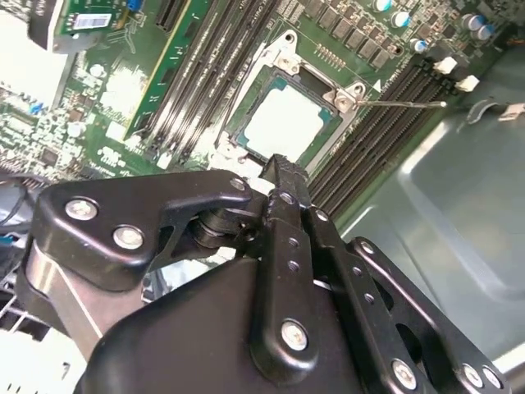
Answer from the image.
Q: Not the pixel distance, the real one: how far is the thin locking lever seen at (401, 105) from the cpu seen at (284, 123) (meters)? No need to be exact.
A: 0.08 meters
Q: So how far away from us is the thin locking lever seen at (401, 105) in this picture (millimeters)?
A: 205 millimeters
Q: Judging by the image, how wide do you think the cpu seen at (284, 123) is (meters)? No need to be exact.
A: 0.04 meters
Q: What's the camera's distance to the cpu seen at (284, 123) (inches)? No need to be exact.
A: 9 inches
